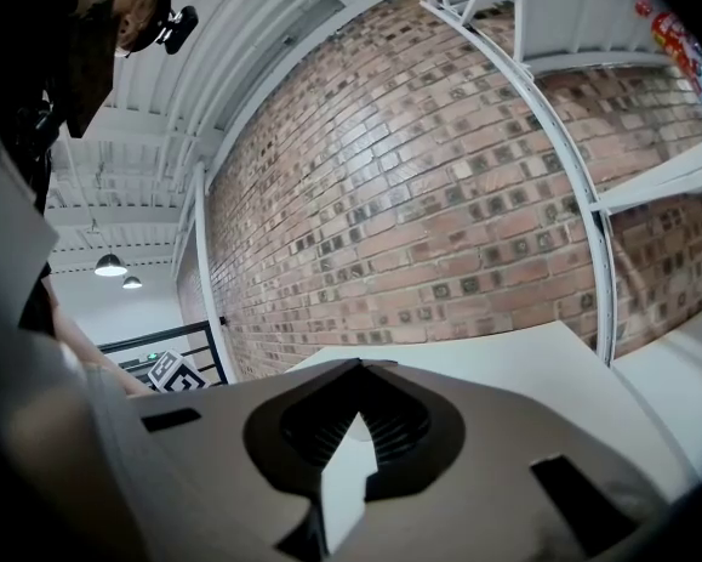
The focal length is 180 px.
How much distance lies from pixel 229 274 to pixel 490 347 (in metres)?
1.67

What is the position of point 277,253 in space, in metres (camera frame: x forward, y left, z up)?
(0.901, 0.382, 0.140)

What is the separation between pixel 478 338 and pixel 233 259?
1.54 m

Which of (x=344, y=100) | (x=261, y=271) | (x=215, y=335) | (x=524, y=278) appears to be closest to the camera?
(x=524, y=278)

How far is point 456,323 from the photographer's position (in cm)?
46.6

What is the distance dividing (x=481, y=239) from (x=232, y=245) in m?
1.53

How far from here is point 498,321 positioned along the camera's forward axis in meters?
0.40

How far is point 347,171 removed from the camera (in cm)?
59.6

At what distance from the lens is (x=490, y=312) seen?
409 mm

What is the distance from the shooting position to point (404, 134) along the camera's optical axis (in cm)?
45.6

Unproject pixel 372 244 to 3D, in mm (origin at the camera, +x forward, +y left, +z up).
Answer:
(582, -71, 118)

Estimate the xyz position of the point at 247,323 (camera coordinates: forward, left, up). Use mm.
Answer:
(1254, 762, -321)

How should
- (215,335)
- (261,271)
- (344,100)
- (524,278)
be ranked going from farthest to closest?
(215,335) > (261,271) > (344,100) > (524,278)

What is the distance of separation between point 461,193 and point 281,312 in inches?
37.10

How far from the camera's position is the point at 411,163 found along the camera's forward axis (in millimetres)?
464

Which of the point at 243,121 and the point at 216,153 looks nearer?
the point at 243,121

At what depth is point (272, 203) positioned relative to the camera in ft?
2.90

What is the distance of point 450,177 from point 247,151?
4.353 ft

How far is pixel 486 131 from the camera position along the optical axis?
1.067 ft

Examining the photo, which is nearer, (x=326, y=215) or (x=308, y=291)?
(x=326, y=215)

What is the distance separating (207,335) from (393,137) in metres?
2.10

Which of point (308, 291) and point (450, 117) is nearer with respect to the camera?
point (450, 117)

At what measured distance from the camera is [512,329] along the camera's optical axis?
1.243 feet
